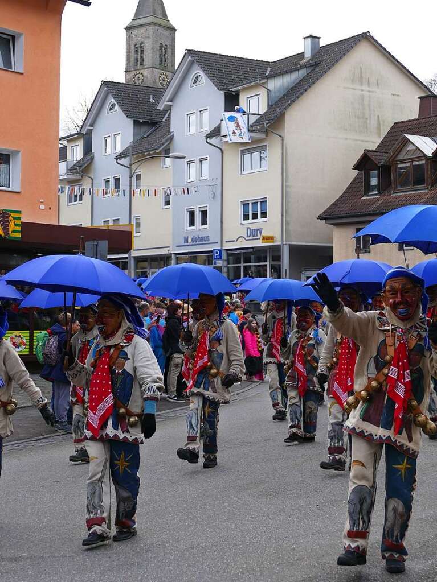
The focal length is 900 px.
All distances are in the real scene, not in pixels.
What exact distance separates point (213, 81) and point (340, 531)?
139 feet

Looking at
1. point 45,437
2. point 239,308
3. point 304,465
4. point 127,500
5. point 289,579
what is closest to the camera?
point 289,579

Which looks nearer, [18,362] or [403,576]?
[403,576]

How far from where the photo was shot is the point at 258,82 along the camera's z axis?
44.6 meters

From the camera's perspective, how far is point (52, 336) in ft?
38.8

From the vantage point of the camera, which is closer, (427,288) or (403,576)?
(403,576)

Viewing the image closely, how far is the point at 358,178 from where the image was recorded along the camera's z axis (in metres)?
40.9

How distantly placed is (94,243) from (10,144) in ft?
33.2

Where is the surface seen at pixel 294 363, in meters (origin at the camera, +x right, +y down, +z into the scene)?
(0.94, 0.90, 11.07)

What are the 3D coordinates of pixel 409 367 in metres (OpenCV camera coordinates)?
(1.18, 0.48, 5.53)

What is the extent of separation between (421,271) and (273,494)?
300 centimetres

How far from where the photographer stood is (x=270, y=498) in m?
7.75

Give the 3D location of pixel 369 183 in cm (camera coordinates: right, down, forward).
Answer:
(671, -478, 3978)

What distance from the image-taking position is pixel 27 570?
18.5 feet

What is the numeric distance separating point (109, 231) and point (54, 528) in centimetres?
1795

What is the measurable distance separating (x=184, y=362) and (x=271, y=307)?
415 centimetres

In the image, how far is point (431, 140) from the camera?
38094 mm

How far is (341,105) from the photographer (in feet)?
146

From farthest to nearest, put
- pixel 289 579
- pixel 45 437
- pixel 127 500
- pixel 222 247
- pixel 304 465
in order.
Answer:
pixel 222 247 > pixel 45 437 > pixel 304 465 > pixel 127 500 > pixel 289 579

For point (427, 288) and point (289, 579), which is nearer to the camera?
point (289, 579)

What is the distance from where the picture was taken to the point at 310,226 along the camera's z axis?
43.4m

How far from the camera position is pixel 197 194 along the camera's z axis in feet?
157

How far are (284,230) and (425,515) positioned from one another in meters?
35.6
